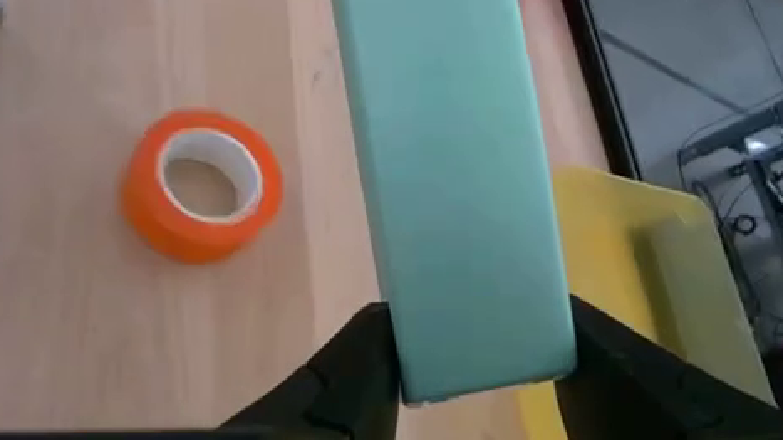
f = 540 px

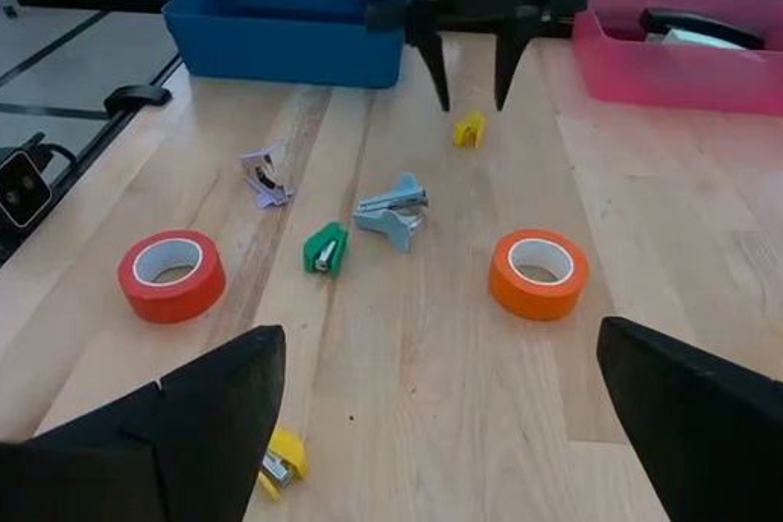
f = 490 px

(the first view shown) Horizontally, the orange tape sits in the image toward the left.
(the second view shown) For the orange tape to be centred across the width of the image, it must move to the left.
